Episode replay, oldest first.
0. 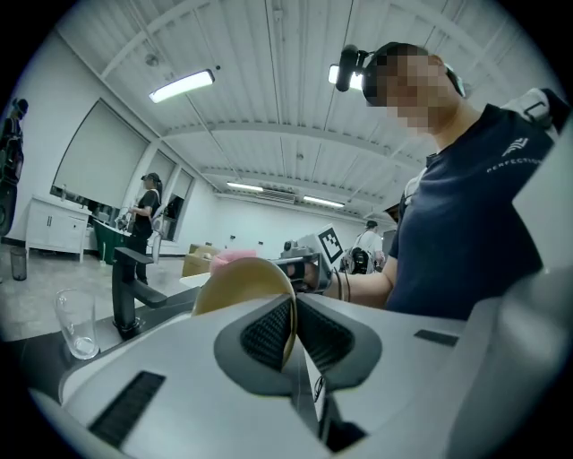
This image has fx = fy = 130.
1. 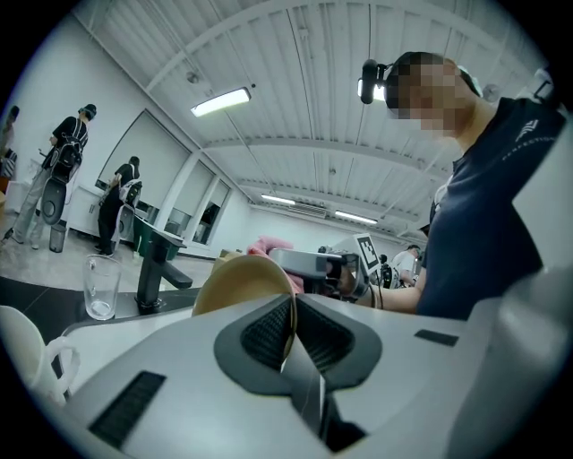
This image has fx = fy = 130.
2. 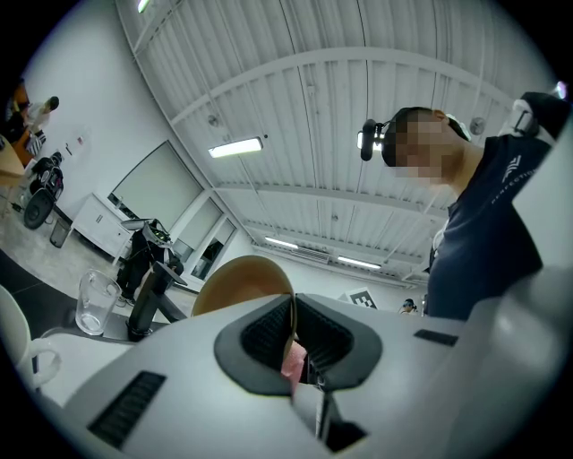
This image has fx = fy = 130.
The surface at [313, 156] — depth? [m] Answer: 1.91
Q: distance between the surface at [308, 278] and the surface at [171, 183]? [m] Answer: 4.94
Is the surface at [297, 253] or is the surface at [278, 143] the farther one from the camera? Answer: surface at [297, 253]
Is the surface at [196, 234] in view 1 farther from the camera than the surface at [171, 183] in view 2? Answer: yes
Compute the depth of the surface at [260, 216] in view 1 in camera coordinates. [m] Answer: 5.32
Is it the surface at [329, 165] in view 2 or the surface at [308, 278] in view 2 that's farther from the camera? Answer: surface at [308, 278] in view 2
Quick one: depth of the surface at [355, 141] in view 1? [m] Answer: 1.76
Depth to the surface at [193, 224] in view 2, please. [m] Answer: 3.30
